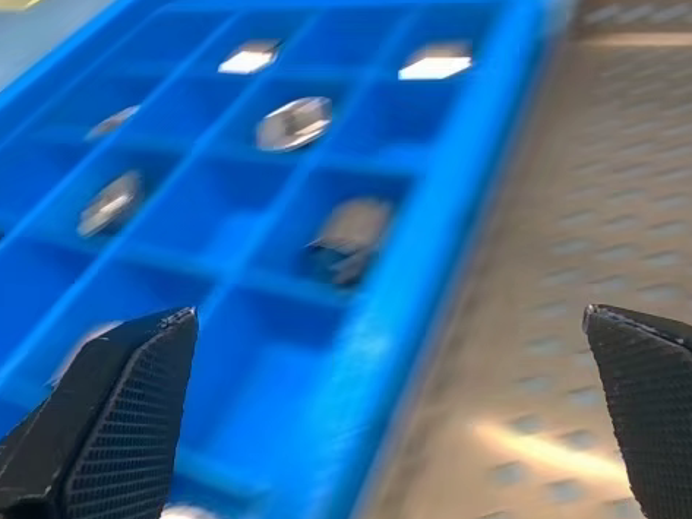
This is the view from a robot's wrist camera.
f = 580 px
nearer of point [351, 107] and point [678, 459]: Point [678, 459].
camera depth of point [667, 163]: 24.3 cm.
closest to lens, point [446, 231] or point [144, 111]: Point [446, 231].
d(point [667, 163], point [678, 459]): 19.8 cm.
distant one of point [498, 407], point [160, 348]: Point [498, 407].
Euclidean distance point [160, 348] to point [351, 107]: 17.6 cm.
